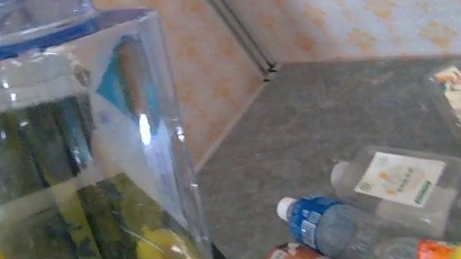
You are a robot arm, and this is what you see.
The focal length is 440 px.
What's the as-the-crow-flies distance from the bottle located at [428, 193] to the white label located at [394, 178]? about 0.047 m
How long is the white label located at [394, 178] please? about 0.082 m
